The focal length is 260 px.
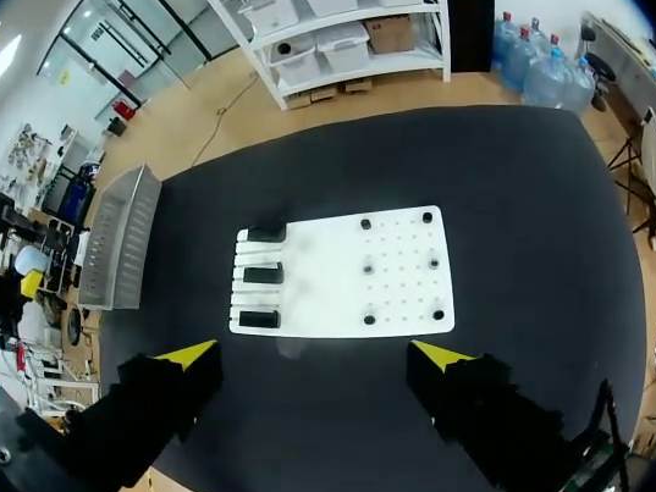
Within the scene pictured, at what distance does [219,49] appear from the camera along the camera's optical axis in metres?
2.352

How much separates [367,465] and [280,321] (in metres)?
0.226

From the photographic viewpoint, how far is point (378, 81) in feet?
4.778

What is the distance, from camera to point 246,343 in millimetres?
333

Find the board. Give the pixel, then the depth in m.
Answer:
(352, 277), 0.315 m

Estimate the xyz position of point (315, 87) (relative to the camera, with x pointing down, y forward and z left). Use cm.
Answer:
(-108.4, 152.2, 7.9)

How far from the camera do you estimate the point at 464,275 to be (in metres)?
0.279

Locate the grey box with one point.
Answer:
(121, 232)

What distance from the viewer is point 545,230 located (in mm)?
258

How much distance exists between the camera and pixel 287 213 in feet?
1.253

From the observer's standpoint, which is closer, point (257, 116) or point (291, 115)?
point (291, 115)

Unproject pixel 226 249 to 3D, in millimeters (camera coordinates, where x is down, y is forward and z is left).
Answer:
(5, 395, 163)

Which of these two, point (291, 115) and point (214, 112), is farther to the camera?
point (214, 112)

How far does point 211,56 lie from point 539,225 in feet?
12.225

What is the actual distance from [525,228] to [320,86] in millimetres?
1659

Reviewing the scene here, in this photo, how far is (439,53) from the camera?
1.218 meters

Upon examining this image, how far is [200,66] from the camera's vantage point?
99.82 inches

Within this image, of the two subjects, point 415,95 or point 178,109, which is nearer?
point 415,95

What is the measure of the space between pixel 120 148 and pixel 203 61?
5.383 feet
